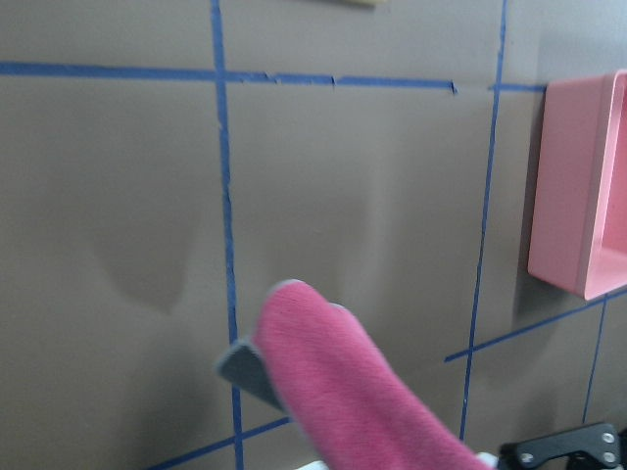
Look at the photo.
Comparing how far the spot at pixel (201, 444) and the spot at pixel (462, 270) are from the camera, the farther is the spot at pixel (462, 270).
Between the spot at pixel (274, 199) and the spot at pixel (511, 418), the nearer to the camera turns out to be the spot at pixel (274, 199).
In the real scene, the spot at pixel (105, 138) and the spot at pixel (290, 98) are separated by 7.2 in, point to point.
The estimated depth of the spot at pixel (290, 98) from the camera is 18.4 in.
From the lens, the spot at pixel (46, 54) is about 13.9 in away.
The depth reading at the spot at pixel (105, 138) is 15.2 in.
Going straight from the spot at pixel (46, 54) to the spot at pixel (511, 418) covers 34.9 in.
